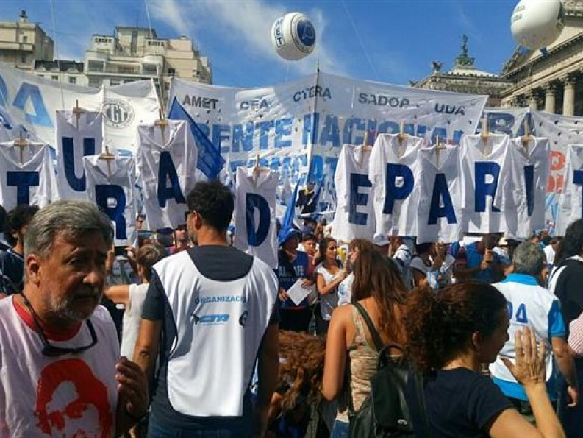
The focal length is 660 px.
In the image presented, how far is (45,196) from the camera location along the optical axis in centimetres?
845

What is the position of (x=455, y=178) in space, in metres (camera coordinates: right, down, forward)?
(2.15, -0.53, 8.74)

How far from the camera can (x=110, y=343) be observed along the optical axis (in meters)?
2.13

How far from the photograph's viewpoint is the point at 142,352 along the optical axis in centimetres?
327

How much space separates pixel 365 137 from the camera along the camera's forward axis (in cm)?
973

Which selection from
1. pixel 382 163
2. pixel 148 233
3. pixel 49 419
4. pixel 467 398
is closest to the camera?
pixel 49 419

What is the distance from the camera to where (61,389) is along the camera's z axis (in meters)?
1.88

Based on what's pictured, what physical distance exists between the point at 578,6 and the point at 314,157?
40.6 meters

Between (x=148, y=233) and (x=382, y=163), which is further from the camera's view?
(x=148, y=233)

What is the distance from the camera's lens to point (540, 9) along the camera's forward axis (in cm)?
1013

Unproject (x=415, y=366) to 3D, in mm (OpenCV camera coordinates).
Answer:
(485, 578, 2597)

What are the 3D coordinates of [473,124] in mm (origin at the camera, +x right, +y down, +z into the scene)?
(2892, -1494, 10568)

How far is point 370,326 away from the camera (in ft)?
11.9

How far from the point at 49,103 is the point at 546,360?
27.8 ft

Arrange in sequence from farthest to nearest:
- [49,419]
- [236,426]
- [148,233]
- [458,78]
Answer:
[458,78] > [148,233] > [236,426] > [49,419]

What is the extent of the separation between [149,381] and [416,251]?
6407 mm

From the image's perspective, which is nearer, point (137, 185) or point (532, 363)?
point (532, 363)

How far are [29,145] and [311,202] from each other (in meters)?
4.60

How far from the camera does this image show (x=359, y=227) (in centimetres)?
831

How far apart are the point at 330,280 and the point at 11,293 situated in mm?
4359

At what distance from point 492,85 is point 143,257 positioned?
72.0 metres

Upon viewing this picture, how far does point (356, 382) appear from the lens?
144 inches

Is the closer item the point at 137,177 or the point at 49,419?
the point at 49,419
